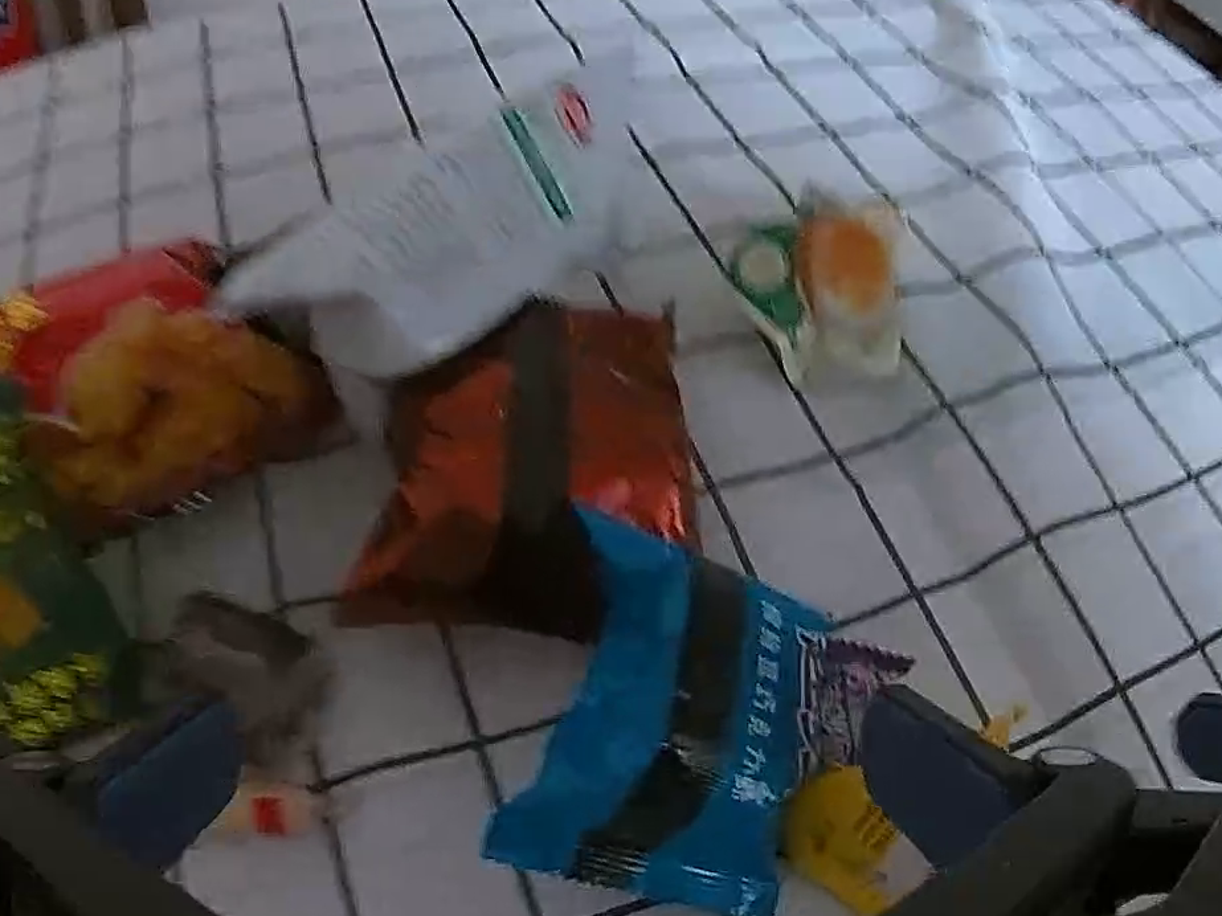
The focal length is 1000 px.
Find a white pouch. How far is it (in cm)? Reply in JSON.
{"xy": [444, 229], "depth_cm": 22.5}
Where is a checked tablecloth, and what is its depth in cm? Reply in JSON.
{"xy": [1092, 322], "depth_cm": 29.8}
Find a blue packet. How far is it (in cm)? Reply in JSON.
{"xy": [656, 743], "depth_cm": 18.0}
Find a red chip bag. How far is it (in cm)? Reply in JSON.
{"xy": [155, 372], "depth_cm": 22.0}
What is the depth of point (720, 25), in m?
0.41
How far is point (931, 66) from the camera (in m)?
0.39
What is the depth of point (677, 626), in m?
0.19
